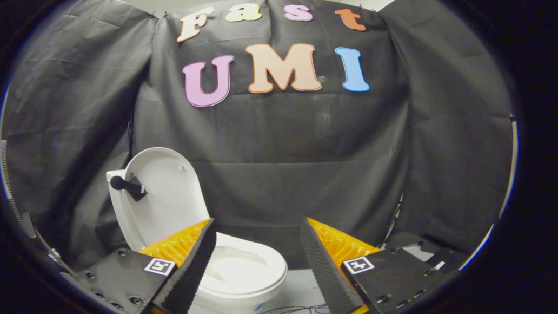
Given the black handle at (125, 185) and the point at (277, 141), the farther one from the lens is the point at (277, 141).
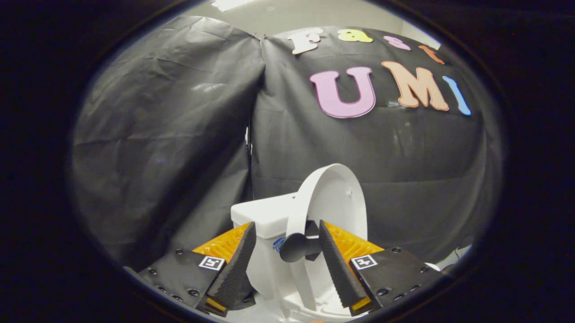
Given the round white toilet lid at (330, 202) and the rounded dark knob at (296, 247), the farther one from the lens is the round white toilet lid.
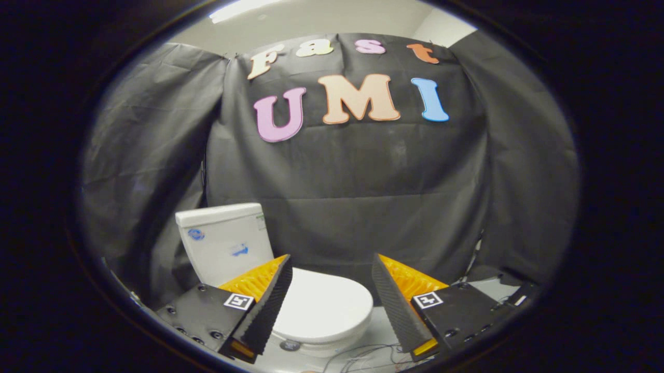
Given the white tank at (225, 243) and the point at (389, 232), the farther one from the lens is the point at (389, 232).
